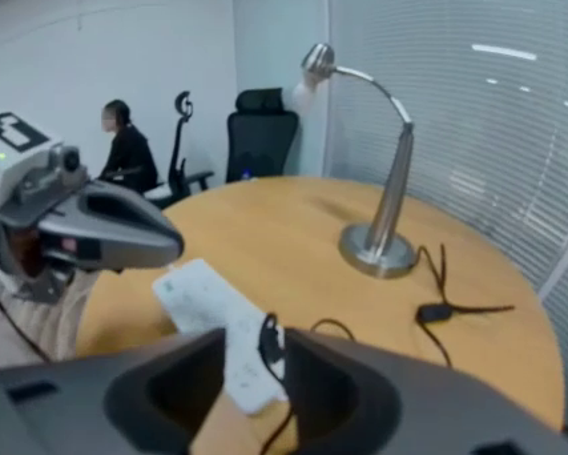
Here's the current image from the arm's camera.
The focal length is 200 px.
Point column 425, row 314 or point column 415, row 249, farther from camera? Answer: Point column 415, row 249.
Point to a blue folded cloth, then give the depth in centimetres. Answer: I can't see the blue folded cloth here.
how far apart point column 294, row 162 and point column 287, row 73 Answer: 58.3 cm.
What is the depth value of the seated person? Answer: 105.0 cm.
